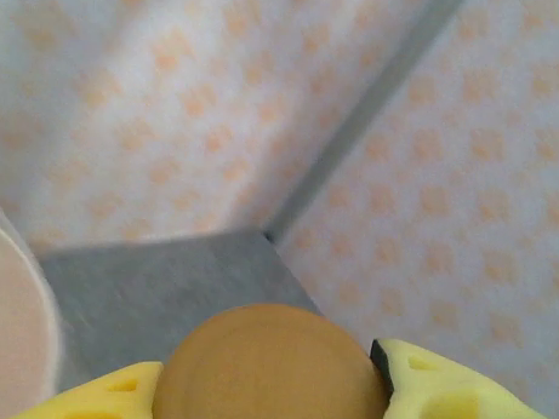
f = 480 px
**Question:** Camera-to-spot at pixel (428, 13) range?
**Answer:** 30 inches.

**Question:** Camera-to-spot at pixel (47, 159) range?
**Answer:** 21 inches.

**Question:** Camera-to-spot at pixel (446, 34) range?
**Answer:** 30 inches.

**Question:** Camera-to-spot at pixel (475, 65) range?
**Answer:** 29 inches.

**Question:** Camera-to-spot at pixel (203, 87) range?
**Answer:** 24 inches.

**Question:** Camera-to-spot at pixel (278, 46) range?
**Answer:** 25 inches.

